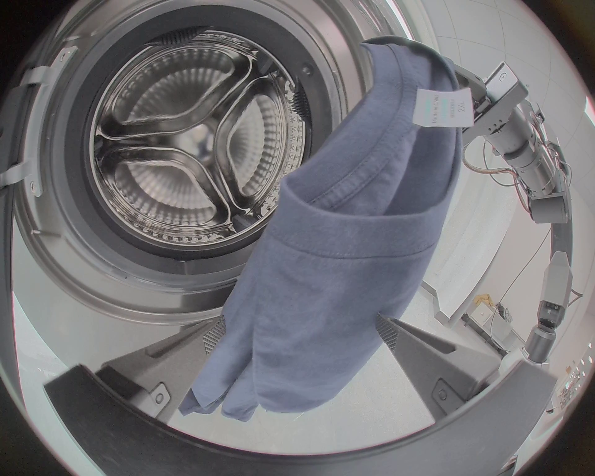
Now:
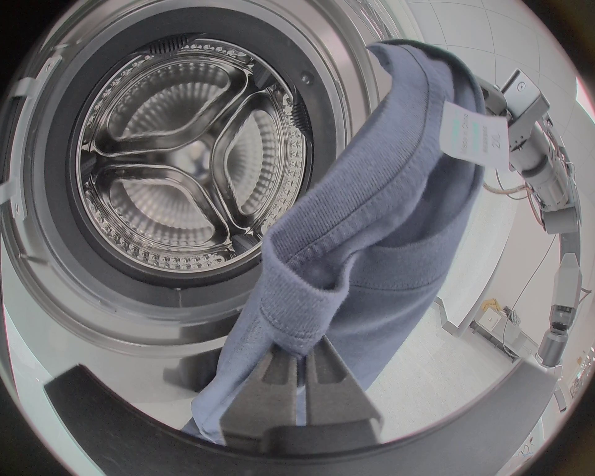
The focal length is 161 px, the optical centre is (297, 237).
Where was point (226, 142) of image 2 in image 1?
[228, 125]
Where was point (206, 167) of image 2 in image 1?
[210, 149]
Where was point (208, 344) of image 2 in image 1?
[207, 313]
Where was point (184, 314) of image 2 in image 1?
[189, 281]
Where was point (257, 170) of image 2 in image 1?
[258, 154]
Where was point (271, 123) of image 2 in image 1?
[273, 107]
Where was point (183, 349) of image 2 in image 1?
[184, 317]
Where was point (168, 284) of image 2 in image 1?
[173, 256]
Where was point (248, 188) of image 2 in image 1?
[248, 171]
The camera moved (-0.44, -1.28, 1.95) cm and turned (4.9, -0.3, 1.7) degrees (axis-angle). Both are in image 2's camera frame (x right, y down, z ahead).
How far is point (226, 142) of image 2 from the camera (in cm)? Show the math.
Same point in image 1: (228, 125)
Lens distortion: too large to triangulate
Depth by eye ≈ 32.4 cm
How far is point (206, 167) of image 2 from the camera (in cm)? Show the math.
Same point in image 1: (210, 149)
Lens distortion: too large to triangulate
Depth by eye ≈ 32.7 cm
